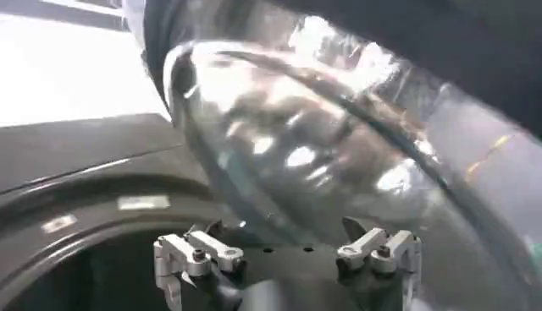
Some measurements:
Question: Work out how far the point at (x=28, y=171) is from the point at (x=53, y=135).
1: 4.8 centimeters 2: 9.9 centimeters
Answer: 2

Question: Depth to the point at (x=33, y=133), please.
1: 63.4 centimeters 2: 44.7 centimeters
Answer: 2

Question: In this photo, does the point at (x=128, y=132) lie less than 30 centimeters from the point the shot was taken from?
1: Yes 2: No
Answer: 2

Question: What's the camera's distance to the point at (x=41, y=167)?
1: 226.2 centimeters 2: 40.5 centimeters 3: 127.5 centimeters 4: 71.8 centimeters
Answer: 2

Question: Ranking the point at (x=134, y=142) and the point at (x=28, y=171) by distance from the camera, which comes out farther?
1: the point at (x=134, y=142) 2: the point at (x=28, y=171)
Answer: 1

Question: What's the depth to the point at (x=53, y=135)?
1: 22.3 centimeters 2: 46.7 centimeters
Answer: 2

